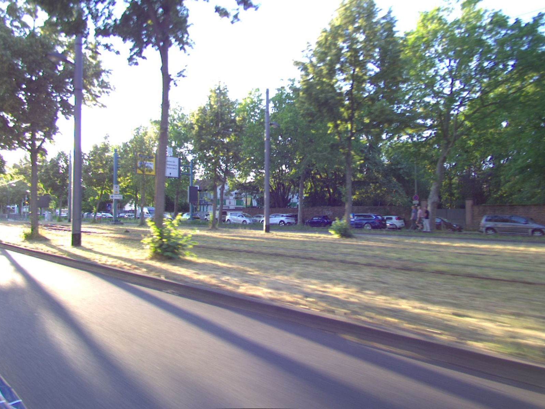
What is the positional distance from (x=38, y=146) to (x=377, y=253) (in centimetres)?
1550

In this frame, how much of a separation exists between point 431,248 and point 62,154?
1719 inches

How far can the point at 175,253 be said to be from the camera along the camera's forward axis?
858cm

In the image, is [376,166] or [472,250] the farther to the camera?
[376,166]

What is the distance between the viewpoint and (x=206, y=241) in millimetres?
15315

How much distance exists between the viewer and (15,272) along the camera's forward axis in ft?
26.0

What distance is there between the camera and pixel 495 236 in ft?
68.6

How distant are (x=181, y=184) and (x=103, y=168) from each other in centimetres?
1771

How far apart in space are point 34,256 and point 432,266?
11723 mm

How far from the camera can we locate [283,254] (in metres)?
10.8

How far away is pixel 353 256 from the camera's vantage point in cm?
1024

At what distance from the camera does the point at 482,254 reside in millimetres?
11459

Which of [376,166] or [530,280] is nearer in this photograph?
[530,280]

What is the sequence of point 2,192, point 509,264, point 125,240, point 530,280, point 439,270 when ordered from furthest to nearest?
1. point 2,192
2. point 125,240
3. point 509,264
4. point 439,270
5. point 530,280

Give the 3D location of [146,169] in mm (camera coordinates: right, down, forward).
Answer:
(-13223, -3565, 34982)

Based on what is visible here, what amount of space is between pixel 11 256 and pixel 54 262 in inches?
101

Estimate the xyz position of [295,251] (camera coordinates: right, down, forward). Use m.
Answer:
(0.79, 1.55, 11.70)

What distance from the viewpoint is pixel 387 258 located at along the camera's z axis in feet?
32.7

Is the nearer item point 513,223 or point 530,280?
point 530,280

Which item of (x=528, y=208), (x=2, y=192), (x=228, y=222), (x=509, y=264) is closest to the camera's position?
(x=509, y=264)

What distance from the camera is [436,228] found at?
26.5m

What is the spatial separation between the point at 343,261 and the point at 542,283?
408 centimetres

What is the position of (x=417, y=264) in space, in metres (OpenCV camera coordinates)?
(3.72, 1.50, 8.94)
